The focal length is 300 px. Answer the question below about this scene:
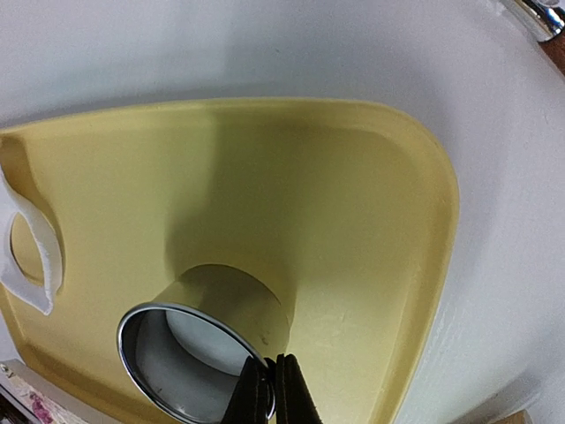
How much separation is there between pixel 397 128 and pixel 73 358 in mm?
257

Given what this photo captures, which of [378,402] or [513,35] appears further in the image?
[378,402]

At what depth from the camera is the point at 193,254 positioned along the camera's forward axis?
0.416ft

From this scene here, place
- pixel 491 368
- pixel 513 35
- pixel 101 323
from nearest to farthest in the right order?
1. pixel 513 35
2. pixel 491 368
3. pixel 101 323

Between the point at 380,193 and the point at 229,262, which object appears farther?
the point at 229,262

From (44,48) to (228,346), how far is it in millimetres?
185

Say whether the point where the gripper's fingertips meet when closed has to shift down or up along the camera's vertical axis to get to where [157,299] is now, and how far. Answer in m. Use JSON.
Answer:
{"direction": "up", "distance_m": 0.023}

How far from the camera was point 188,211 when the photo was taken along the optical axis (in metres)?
0.122

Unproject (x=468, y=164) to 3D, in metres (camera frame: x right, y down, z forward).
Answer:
(0.069, -0.017, 0.094)

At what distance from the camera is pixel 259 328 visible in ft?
0.311

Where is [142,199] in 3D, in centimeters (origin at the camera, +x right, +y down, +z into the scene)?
(-5.9, -0.6, 12.6)

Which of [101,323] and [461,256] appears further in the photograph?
[101,323]

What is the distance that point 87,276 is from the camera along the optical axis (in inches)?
5.85

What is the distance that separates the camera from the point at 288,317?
124 millimetres

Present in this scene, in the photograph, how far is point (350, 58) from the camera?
0.311 feet

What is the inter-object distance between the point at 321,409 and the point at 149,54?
19.0 centimetres

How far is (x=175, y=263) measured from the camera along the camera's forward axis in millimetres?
130

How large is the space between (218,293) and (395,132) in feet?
0.265

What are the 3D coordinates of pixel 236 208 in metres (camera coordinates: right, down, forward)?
(-0.015, -0.001, 0.117)

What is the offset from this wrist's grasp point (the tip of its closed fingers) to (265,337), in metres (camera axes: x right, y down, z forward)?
(-0.006, -0.010, 0.001)

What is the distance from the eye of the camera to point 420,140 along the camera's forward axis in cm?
9.5

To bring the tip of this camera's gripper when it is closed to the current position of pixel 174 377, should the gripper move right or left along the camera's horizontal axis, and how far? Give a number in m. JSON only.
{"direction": "left", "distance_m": 0.044}

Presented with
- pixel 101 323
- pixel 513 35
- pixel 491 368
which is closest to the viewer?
pixel 513 35

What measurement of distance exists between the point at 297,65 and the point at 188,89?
0.043 meters

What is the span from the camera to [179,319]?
115 mm

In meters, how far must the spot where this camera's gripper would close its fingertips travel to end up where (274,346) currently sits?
0.007

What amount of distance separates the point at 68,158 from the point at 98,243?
4.7cm
